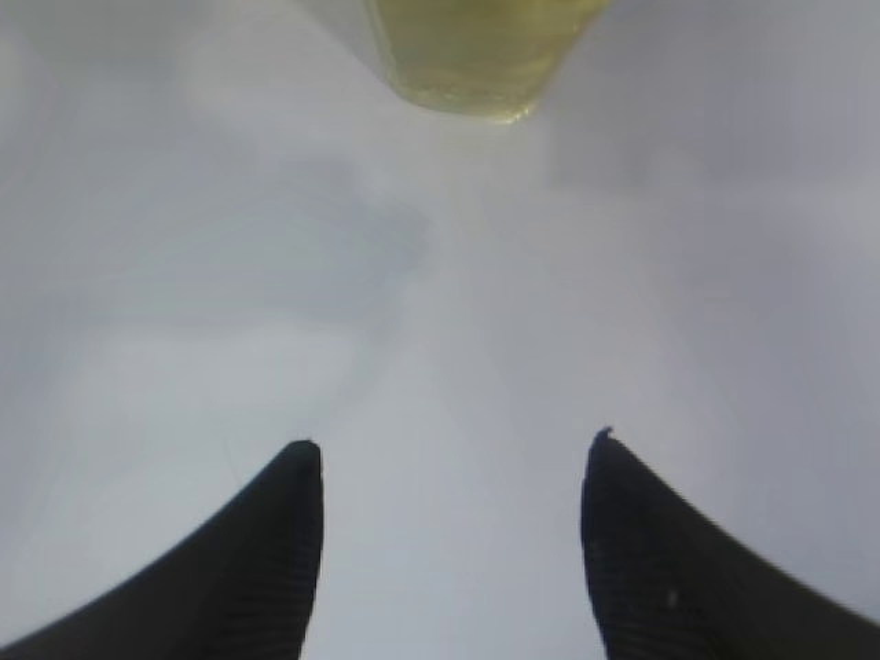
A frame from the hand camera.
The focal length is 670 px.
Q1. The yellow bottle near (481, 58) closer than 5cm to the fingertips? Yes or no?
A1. no

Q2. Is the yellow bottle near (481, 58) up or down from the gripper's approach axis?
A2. up

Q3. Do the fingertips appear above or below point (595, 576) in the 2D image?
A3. above

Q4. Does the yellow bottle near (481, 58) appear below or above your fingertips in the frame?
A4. above

